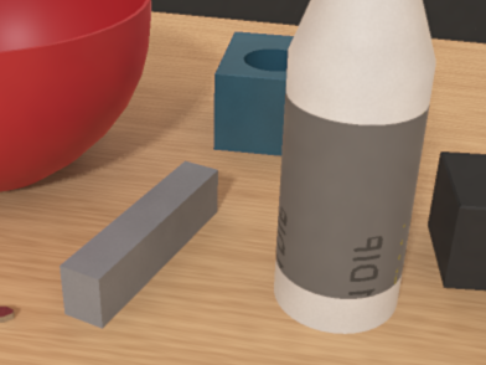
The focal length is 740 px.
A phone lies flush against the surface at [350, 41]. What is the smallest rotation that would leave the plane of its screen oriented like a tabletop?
70°

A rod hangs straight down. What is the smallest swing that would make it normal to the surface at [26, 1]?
77°

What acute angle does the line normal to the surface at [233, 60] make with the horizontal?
90°

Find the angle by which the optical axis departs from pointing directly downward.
59°

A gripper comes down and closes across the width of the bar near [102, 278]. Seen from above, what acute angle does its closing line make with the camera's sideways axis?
25°

